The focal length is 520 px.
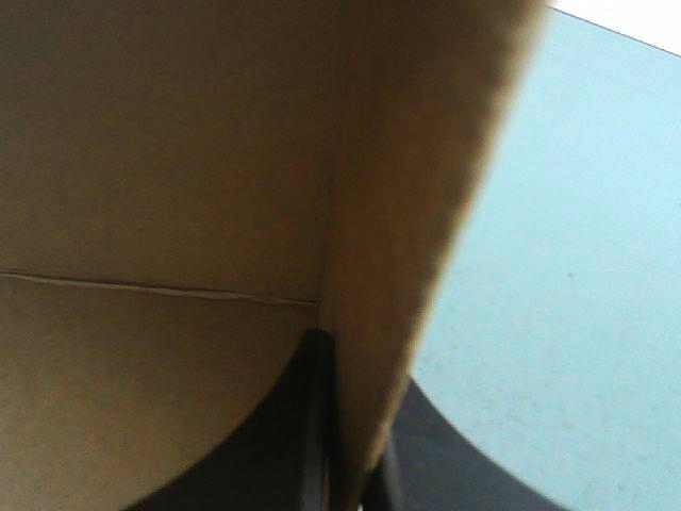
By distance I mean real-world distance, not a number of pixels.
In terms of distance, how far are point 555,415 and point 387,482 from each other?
0.544 feet

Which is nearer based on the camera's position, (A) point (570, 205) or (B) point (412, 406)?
(B) point (412, 406)

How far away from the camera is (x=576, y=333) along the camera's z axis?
226mm

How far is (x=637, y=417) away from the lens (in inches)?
8.28

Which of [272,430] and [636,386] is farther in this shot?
[636,386]

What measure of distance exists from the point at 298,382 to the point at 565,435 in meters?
0.152

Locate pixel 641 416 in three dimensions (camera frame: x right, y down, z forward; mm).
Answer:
(120, 74, 211)

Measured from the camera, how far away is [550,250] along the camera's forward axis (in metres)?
0.248

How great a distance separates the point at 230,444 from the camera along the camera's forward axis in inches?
2.95

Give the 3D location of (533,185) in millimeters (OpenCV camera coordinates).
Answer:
(99, -23, 269)

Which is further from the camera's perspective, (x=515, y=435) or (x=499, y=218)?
(x=499, y=218)

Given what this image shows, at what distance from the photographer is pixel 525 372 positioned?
213mm

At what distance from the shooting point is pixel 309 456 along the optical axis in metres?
0.072

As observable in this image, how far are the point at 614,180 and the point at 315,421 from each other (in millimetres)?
254

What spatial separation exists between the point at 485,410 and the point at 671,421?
7.7cm

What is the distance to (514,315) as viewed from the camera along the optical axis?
22.7cm

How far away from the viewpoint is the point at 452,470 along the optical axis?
69 millimetres
